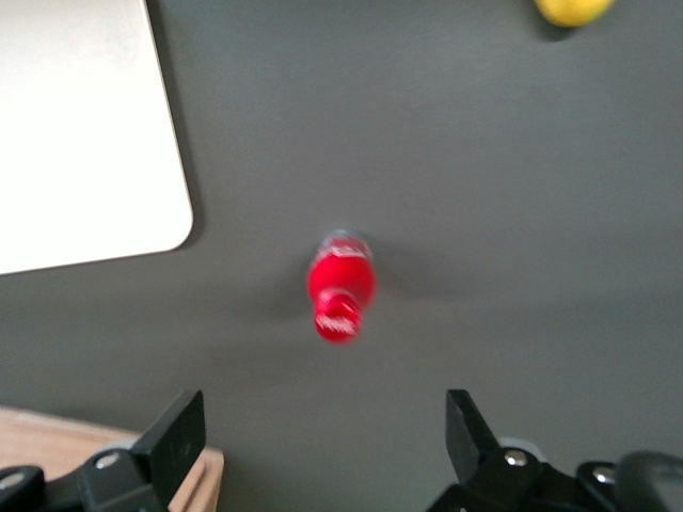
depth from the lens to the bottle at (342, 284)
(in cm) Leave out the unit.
27.1
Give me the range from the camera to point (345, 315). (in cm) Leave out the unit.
24.6
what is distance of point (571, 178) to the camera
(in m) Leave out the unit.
0.395
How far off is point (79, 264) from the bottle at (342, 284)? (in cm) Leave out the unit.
29.9
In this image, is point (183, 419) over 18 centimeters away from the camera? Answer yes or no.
No
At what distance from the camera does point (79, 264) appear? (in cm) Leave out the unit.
40.9
